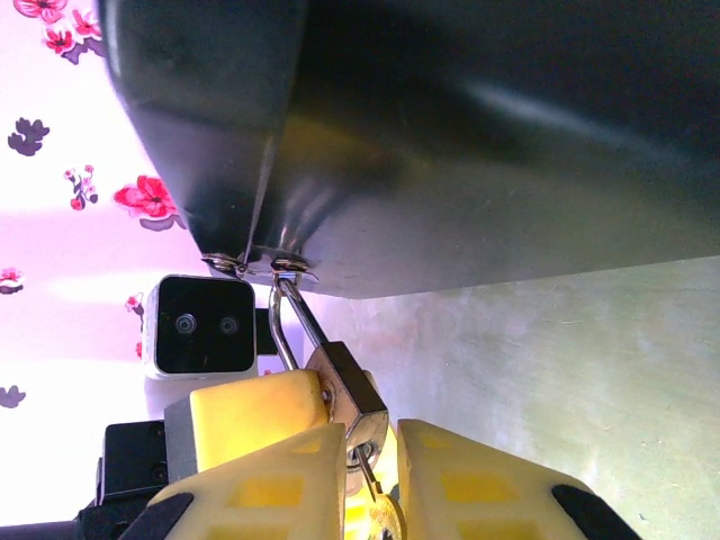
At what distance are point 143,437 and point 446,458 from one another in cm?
12.2

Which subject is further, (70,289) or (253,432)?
(70,289)

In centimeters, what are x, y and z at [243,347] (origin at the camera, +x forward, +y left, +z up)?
(19.1, 5.2, -3.3)

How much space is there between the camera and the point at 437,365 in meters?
0.224

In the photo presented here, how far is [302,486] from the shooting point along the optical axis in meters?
0.067

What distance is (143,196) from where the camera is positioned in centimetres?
67.1

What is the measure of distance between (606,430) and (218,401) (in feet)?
0.347

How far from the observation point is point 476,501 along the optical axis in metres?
0.062

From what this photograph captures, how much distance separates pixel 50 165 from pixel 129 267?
18.5cm

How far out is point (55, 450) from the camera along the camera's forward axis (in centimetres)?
62.2

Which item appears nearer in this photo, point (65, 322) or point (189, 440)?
point (189, 440)

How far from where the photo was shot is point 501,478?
0.227 feet

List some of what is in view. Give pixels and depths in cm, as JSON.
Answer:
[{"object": "key", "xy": [365, 470], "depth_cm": 10.8}, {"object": "padlock", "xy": [357, 403], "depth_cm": 9.6}]

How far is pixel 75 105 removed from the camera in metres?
0.651

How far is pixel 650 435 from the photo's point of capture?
0.108 m

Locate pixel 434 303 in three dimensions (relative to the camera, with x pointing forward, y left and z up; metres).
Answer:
(0.227, -0.037, -0.017)

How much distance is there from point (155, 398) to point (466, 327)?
137mm
